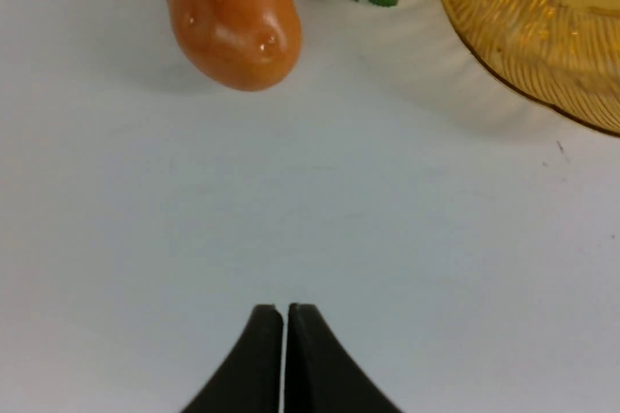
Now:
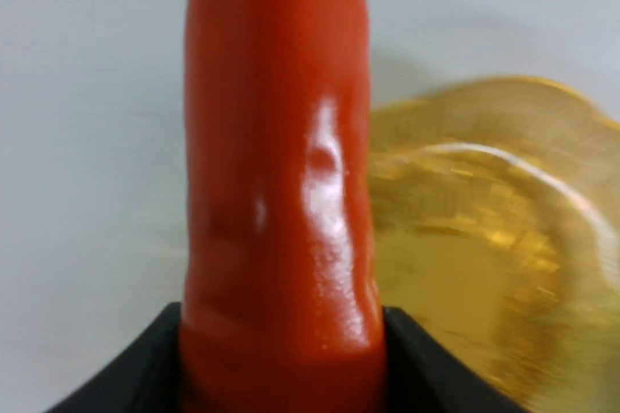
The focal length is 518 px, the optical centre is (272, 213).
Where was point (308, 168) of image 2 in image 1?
moved
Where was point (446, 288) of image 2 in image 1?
out of view
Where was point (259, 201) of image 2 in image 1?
moved
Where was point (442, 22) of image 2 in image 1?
out of view
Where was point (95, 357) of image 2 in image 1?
out of view
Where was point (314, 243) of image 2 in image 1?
moved
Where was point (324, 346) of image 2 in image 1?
moved
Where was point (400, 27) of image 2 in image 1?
out of view
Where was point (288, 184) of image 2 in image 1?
moved
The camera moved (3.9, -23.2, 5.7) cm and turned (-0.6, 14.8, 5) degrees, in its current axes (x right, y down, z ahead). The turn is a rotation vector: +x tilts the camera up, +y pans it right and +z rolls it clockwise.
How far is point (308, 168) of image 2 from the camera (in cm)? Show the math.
Match in image 1: it moved, so can't triangulate
Depth by eye ≈ 8.5 cm
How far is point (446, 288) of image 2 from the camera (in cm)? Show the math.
Match in image 1: out of view, so can't triangulate
Depth by eye ≈ 27.9 cm
